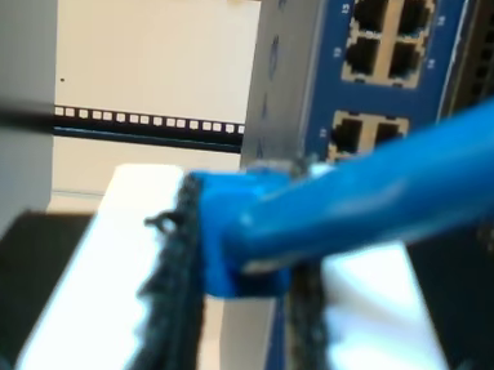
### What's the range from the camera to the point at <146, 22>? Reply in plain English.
Looks like 3.5 m.

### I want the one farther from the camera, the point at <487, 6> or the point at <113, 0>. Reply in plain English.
The point at <113, 0> sits farther back.

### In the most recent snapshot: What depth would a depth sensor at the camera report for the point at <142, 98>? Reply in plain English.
3.6 m or so.

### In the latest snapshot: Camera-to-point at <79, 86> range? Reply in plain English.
Roughly 3.6 m.

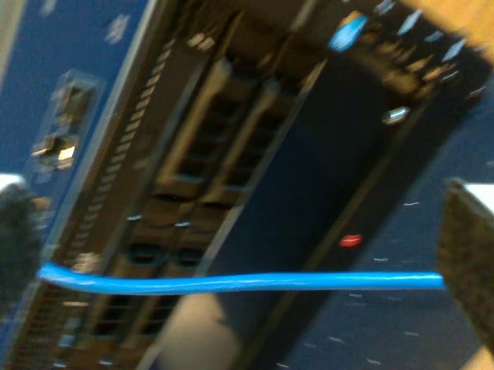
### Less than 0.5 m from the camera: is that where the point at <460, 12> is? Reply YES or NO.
YES.

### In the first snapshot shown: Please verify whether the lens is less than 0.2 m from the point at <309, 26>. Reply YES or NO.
NO.

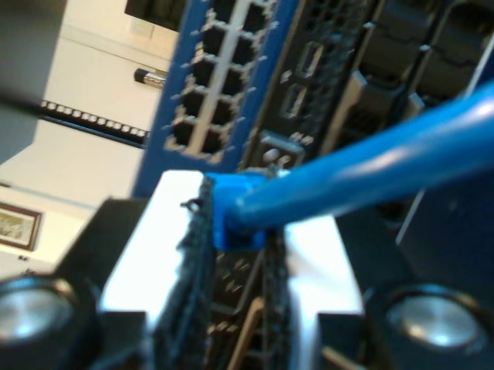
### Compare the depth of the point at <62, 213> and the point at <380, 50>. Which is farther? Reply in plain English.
The point at <62, 213> is more distant.

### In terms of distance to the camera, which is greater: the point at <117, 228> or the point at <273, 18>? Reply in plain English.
The point at <273, 18>, I'd say.

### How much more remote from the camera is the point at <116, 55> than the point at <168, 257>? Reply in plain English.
About 2.9 m.

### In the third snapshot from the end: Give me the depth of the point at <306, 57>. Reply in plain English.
Depth: 0.3 m.

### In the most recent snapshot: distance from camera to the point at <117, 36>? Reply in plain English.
Somewhere near 3.0 m.

